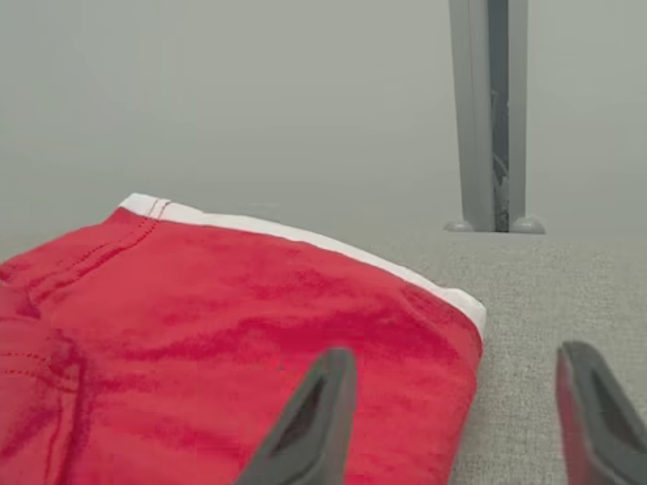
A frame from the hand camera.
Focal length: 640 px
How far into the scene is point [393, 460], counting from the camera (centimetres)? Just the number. 19.3
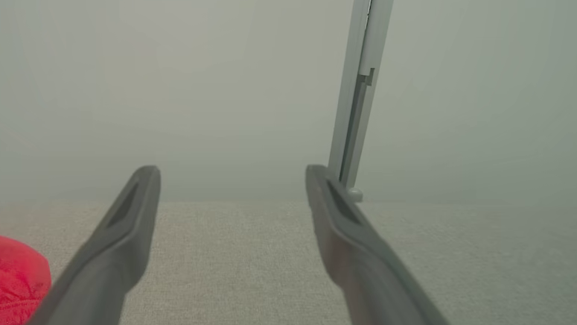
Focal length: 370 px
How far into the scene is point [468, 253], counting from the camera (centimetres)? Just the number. 40.7
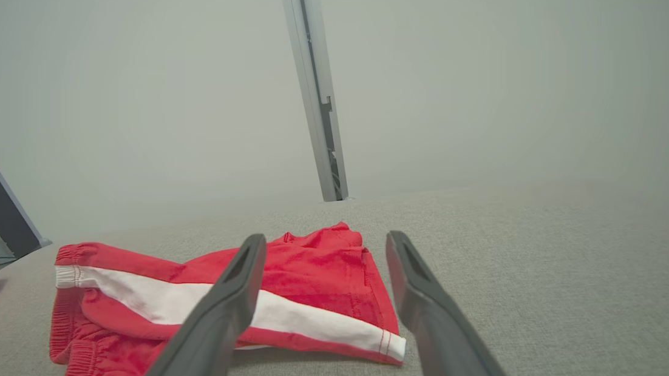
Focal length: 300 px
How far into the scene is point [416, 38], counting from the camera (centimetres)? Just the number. 65.6
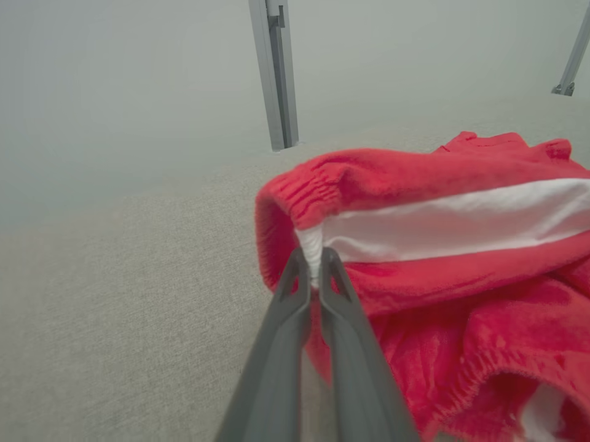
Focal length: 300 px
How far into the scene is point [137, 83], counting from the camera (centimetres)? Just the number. 52.3
